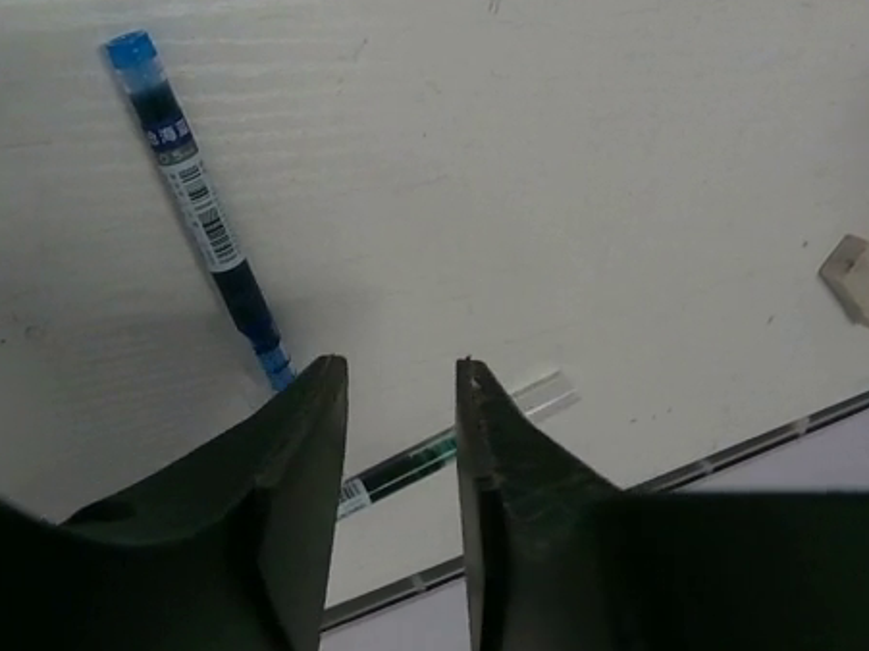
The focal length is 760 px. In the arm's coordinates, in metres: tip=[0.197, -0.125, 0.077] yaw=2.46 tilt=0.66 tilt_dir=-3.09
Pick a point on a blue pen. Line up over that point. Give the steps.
Blue pen: pixel (130, 52)
Going straight down, the gripper lands at: (283, 256)
Offset right in the picture ~ -0.031 m
Offset up in the picture ~ 0.056 m
Picture right, in the arm's axes = (cos(yaw), sin(yaw)) = (cos(2.46), sin(2.46)) = (-0.777, 0.630)
Picture up, in the arm's axes = (-sin(yaw), cos(yaw)) = (-0.630, -0.777)
Move = offset right * picture right + offset up * picture up = -0.031 * (-0.777, 0.630) + 0.056 * (-0.630, -0.777) = (-0.011, -0.063) m
Goal = tip + move = (0.197, -0.125) + (-0.011, -0.063) = (0.186, -0.188) m
Length of the move = sqrt((-0.011)**2 + (-0.063)**2) = 0.064 m
Lined up before moving (within 0.02 m)? 0.064 >= 0.02, so no
